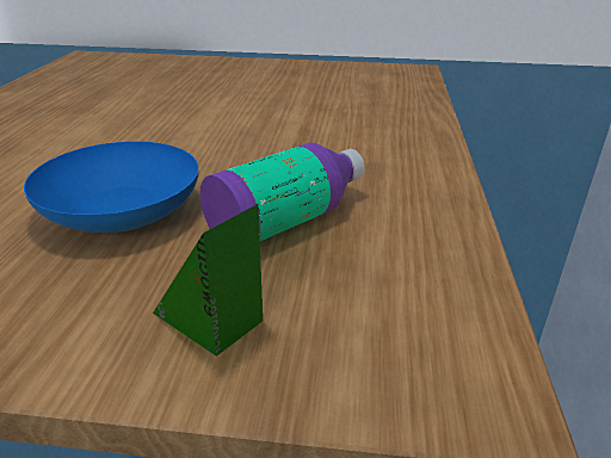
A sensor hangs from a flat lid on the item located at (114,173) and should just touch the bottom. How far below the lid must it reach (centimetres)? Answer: 3.5 cm
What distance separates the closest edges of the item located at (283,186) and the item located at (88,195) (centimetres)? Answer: 1.4 cm
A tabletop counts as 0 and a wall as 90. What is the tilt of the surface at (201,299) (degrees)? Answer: 90°
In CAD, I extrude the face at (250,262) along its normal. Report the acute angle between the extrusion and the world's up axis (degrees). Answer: 90°
